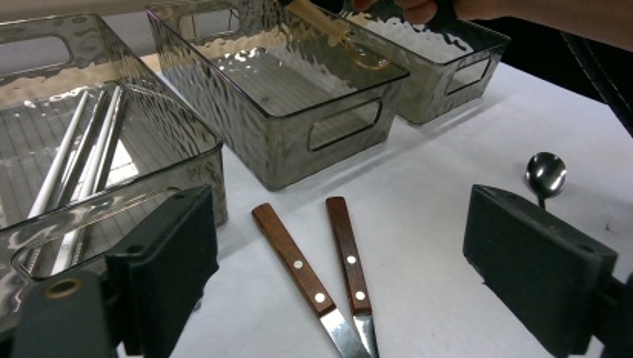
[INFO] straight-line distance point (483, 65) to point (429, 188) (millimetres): 189
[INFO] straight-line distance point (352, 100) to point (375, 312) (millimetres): 159
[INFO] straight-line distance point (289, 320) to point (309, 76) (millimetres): 307
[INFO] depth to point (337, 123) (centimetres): 35
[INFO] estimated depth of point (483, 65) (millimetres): 390
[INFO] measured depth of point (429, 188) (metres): 0.31
